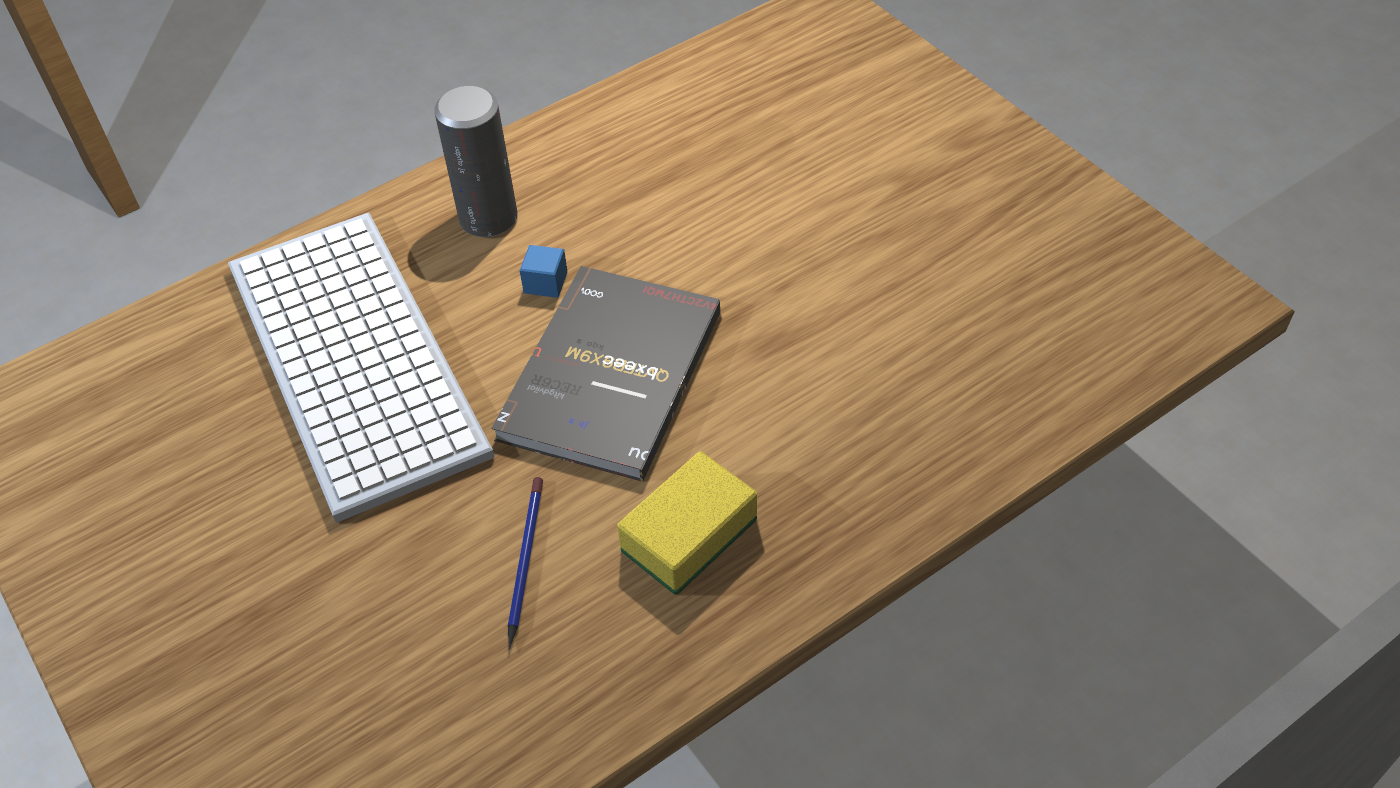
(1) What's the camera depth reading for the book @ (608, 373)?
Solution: It's about 1.13 m away.
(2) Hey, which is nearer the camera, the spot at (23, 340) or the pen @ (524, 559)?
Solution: Going with the pen @ (524, 559).
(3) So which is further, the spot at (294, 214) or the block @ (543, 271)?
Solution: The spot at (294, 214) is farther.
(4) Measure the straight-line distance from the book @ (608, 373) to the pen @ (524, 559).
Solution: My estimate is 0.18 m.
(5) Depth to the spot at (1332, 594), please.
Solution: Depth: 1.79 m.
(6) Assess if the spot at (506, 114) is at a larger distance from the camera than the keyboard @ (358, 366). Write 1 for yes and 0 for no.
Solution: 1
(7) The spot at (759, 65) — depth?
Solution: 1.39 m or so.
